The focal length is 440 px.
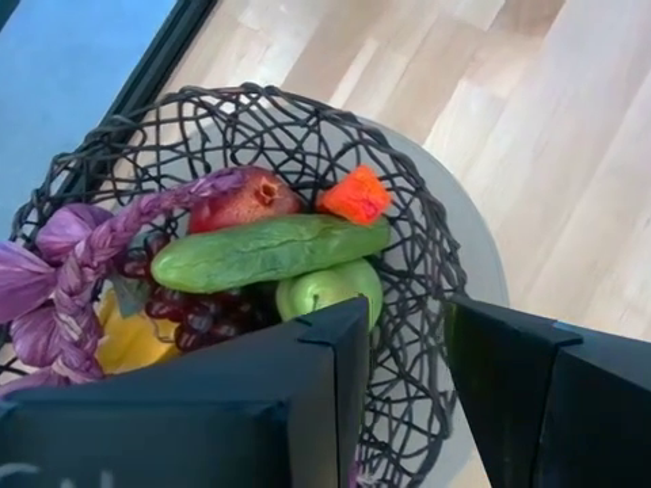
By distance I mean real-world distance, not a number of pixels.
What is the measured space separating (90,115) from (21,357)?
1.285 metres

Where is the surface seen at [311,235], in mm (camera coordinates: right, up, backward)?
(-8, 6, -281)

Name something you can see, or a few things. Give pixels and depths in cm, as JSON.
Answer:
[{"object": "pomegranate", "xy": [242, 198], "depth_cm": 30.6}, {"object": "cucumber", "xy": [267, 251], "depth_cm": 27.2}, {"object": "green apple", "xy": [330, 288], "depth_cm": 28.4}, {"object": "orange carrot", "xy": [357, 197], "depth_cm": 26.2}]

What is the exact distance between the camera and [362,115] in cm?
39.5

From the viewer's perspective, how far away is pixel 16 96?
140.6 centimetres

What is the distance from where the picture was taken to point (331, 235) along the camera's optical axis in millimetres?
286

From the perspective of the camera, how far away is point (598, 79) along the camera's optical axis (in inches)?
14.42

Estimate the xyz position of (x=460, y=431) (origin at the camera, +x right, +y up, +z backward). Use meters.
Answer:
(0.110, -0.152, -0.345)

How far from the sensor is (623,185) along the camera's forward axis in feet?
1.151

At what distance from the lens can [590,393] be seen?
53 millimetres

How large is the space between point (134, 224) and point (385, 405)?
8.70 inches

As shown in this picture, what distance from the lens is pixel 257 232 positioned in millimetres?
273

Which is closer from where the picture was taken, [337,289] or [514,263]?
[337,289]

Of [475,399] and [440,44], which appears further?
[440,44]

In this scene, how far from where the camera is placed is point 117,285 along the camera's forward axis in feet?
1.001

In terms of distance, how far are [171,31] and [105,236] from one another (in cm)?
23.4

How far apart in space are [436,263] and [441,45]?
226 mm

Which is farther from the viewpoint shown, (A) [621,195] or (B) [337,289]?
(A) [621,195]
